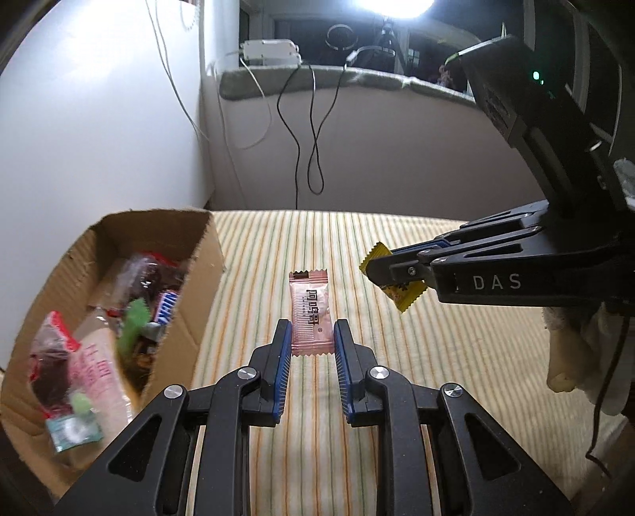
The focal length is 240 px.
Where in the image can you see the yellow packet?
(406, 296)

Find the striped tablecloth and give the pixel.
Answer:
(397,364)

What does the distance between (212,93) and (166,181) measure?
247 mm

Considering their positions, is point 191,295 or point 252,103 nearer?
point 191,295

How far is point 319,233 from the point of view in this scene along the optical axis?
278 millimetres

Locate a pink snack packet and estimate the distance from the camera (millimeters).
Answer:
(310, 313), 123 millimeters

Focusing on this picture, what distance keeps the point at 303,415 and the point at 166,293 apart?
14.2 cm

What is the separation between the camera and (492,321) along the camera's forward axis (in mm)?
197

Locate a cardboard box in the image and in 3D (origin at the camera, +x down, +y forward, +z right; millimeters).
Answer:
(198, 286), at (17, 163, -83)

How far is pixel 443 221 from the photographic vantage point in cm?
31.3

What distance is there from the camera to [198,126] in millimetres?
454

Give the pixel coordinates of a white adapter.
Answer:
[270, 52]

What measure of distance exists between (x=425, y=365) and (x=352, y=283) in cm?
10.1

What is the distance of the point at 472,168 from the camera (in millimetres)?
543

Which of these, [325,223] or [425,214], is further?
[425,214]

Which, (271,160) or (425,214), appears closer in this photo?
(271,160)

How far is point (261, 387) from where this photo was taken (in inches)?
3.01

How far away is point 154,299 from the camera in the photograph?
17.5 cm

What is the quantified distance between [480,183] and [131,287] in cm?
81.1

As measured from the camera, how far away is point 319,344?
0.113m

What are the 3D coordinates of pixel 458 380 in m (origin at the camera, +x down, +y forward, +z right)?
(0.095, 0.158, 0.119)

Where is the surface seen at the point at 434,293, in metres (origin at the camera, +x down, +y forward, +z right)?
(0.030, 0.223, 0.122)
